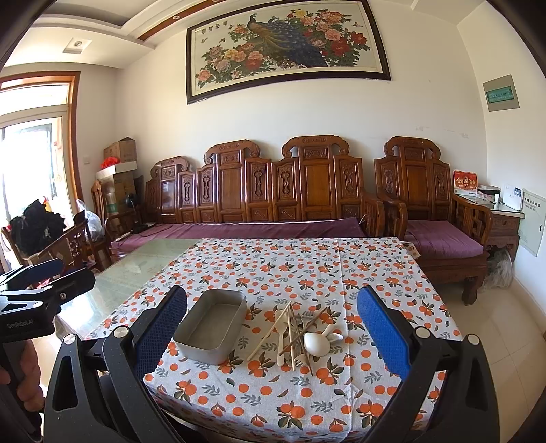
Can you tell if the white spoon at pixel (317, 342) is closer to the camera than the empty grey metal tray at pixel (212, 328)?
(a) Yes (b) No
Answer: a
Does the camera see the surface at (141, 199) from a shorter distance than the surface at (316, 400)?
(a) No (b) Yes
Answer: a
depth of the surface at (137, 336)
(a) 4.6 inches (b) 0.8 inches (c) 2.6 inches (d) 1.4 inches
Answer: c
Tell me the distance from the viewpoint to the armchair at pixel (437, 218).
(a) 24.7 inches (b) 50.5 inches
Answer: b
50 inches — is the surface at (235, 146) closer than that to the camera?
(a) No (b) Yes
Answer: a
